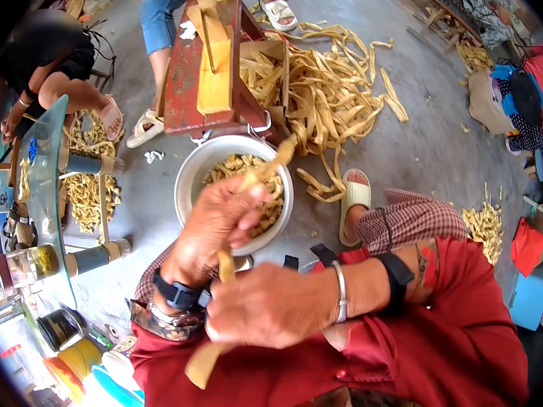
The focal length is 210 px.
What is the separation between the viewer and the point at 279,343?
0.148 metres

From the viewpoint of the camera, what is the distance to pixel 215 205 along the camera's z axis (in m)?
0.218

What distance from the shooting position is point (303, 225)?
689 mm

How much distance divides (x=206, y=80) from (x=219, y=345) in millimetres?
308

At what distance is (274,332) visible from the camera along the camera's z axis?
135 millimetres

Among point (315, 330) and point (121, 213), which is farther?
point (121, 213)

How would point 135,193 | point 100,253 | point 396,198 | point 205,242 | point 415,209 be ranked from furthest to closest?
point 135,193 > point 100,253 > point 396,198 > point 415,209 > point 205,242

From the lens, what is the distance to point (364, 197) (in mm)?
610

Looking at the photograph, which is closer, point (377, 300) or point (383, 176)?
point (377, 300)

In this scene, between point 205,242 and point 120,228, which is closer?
point 205,242

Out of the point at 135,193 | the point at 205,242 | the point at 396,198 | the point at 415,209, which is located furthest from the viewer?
the point at 135,193

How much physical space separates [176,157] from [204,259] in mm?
599

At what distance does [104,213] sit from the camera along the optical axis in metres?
0.609

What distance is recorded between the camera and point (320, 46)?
645 millimetres

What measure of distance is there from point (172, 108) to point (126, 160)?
63.4 centimetres

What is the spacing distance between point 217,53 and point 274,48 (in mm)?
283

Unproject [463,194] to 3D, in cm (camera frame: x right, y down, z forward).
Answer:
(86.9, -3.9, 64.6)

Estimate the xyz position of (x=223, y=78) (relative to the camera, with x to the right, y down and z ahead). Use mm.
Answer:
(-66, -167, 240)

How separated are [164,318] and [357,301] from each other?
0.717 ft

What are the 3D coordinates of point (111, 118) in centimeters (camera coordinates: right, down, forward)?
(-70.8, -36.8, 66.6)

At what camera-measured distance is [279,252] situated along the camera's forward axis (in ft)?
2.244

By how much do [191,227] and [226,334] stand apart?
112 mm

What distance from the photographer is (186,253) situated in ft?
0.653
